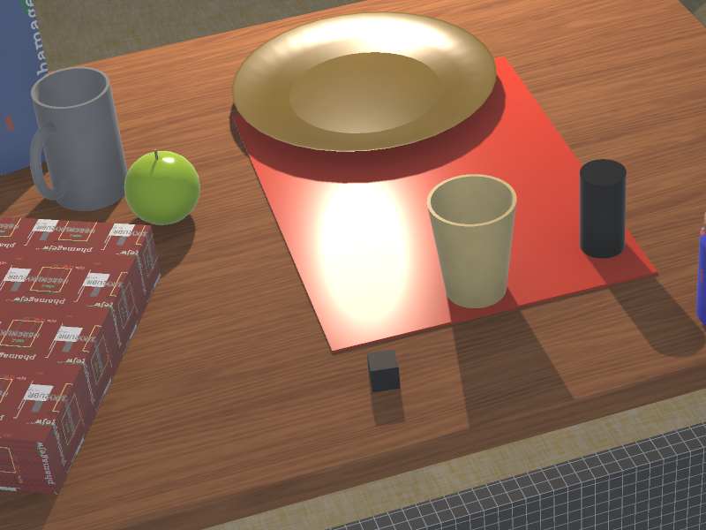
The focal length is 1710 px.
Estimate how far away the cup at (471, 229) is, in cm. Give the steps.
Real span ≈ 11.1 cm
Endpoints: (471, 174), (471, 307)
Span in pixels = 307 - 174 = 133 px
Depth = focal length × real span / span in pixels = 1710 × 11.1 / 133 = 142.7 cm
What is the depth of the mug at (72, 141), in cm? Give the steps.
Real span ≈ 13.2 cm
Endpoints: (59, 70), (86, 210)
Span in pixels = √((86 - 59)² + (210 - 70)²) = 143 px
Depth = focal length × real span / span in pixels = 1710 × 13.2 / 143 = 157.8 cm
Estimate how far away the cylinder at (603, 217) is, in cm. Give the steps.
Real span ≈ 8.6 cm
Endpoints: (603, 159), (603, 258)
Span in pixels = 258 - 159 = 99 px
Depth = focal length × real span / span in pixels = 1710 × 8.6 / 99 = 148.5 cm
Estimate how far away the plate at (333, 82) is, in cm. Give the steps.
Real span ≈ 26.2 cm
Endpoints: (232, 86), (495, 76)
Span in pixels = √((495 - 232)² + (86 - 76)²) = 263 px
Depth = focal length × real span / span in pixels = 1710 × 26.2 / 263 = 170.3 cm
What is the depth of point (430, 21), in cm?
178.1
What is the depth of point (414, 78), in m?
1.724
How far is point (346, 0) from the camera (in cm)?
312.1
